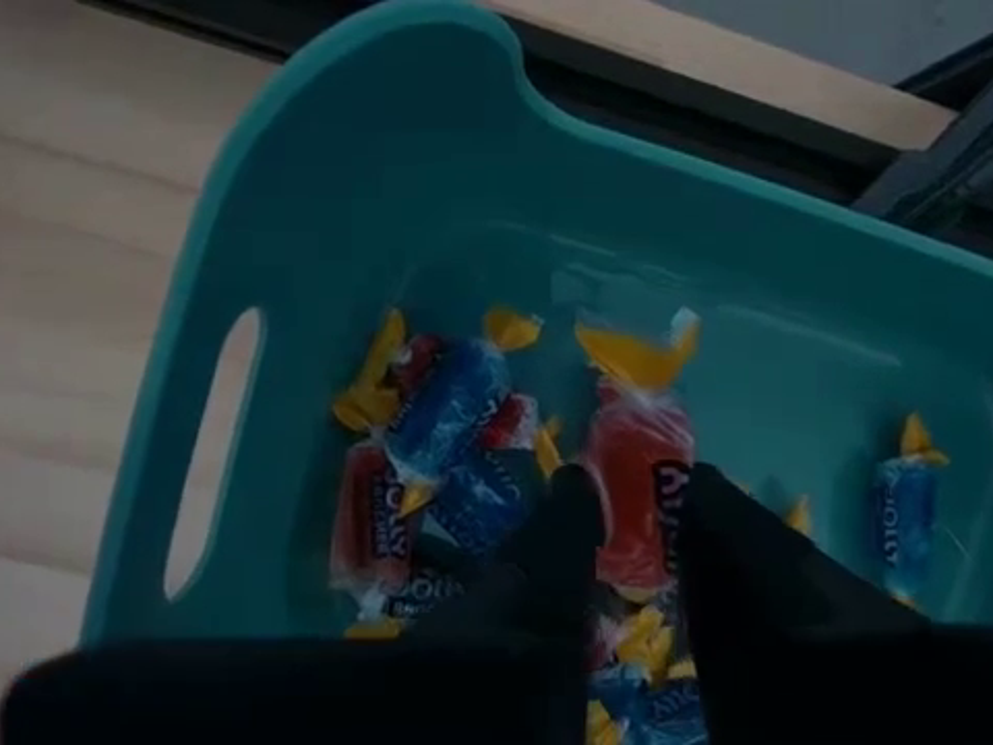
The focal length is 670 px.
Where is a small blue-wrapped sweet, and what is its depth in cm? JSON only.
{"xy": [907, 474], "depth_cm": 17.1}
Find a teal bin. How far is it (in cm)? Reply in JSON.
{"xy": [414, 189], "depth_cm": 13.1}
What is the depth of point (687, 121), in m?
0.156
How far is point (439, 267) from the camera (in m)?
0.160
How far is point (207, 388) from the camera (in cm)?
9.5
